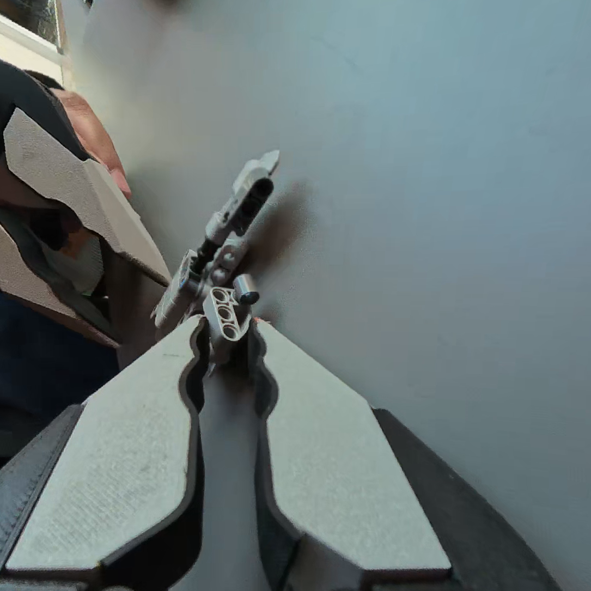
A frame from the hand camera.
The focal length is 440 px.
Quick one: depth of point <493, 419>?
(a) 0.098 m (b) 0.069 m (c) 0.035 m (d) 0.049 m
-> (a)
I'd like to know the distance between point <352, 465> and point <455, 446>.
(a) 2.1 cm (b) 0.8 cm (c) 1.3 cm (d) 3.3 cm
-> (d)
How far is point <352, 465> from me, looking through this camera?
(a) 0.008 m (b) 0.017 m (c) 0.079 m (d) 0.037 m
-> (c)
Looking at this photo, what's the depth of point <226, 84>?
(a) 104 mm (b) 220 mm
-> (b)
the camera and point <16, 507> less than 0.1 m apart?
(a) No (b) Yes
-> (b)
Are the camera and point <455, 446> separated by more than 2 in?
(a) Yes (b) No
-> (a)
